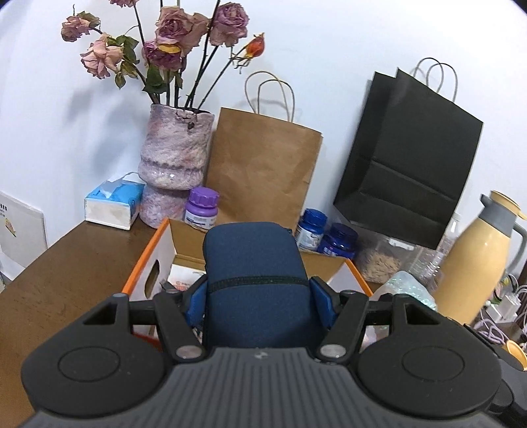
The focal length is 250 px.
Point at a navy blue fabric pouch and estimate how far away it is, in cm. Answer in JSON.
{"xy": [254, 260], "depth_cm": 13.8}
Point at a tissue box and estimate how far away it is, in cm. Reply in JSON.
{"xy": [112, 204], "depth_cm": 39.5}
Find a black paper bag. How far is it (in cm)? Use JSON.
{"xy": [405, 158], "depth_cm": 40.6}
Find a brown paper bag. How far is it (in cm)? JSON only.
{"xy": [263, 171], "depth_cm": 45.6}
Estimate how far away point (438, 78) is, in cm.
41.8
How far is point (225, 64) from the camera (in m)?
0.438
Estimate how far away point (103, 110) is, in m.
0.470
